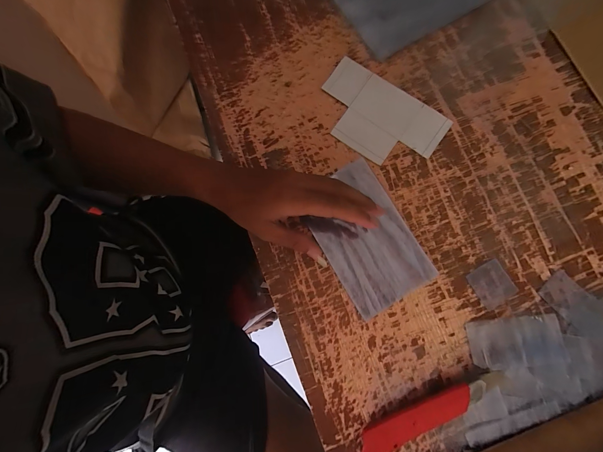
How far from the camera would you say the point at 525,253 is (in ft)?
1.094

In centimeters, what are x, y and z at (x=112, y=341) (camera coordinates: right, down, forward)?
(-19.8, 12.1, 28.1)

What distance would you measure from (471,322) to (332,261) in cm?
17.8

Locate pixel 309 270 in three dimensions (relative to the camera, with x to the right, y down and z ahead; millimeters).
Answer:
(10, 54, 324)

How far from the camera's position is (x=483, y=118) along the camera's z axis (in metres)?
0.362

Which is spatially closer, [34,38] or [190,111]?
[34,38]

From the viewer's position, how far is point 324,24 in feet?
1.246

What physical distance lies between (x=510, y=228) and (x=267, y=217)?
306 mm

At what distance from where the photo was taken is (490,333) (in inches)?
12.29

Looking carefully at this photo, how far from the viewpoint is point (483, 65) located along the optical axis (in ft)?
1.224

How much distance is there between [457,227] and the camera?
336 mm

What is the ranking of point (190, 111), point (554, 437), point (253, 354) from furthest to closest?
point (190, 111)
point (253, 354)
point (554, 437)

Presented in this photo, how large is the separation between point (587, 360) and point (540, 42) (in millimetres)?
423

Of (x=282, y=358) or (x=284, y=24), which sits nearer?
(x=284, y=24)

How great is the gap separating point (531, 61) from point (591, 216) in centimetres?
22.7

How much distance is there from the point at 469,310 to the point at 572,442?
15.6 cm

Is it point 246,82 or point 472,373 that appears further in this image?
point 246,82

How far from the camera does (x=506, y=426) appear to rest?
291 millimetres

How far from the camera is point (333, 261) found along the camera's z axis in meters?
0.322

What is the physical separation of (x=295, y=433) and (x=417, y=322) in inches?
18.60

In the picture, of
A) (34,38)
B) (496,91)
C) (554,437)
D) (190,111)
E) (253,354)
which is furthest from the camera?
(190,111)

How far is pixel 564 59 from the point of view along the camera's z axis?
0.382 metres

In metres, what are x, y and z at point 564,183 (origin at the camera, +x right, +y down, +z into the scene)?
(0.346, -0.056, 0.352)
